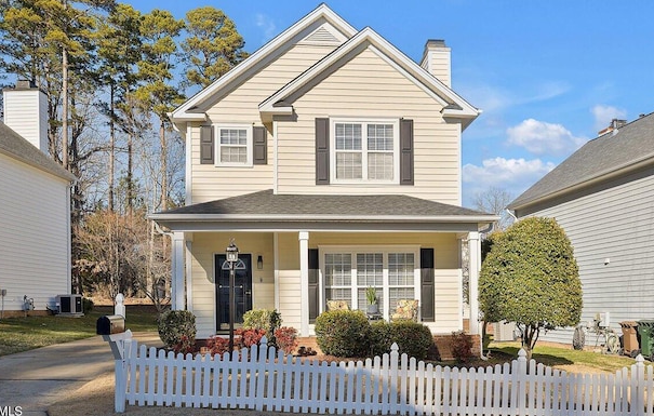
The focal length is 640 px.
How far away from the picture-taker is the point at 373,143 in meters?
15.3

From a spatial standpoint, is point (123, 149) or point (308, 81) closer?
point (308, 81)

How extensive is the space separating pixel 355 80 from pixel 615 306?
9.70 meters

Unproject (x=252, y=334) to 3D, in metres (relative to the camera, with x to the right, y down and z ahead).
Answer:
(-1.40, 2.37, 11.94)

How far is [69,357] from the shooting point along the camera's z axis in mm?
13857

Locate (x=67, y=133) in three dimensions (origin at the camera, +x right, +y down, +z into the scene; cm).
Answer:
(-1355, -390, 3346)

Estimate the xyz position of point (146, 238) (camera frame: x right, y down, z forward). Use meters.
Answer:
(-8.68, 1.46, 30.76)

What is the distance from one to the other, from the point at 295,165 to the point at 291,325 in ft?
12.3

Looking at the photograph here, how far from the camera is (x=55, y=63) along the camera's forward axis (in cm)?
3408

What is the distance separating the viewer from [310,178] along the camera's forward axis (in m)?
15.2

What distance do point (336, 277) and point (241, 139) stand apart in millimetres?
4111

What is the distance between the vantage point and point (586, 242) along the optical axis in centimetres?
1944

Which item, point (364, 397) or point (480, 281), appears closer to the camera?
point (364, 397)

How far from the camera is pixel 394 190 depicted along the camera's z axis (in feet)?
50.1

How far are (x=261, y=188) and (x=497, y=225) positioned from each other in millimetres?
30681

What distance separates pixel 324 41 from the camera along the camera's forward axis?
55.0 ft

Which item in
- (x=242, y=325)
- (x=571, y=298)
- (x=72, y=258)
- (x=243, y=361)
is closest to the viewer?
(x=243, y=361)

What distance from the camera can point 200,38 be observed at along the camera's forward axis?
39002 mm

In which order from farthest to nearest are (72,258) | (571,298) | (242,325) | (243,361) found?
(72,258), (242,325), (571,298), (243,361)

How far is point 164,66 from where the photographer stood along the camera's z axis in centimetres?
3619

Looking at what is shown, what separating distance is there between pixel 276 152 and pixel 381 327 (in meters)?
4.89

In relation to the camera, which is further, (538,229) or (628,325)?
(628,325)

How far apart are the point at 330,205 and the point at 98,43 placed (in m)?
26.5
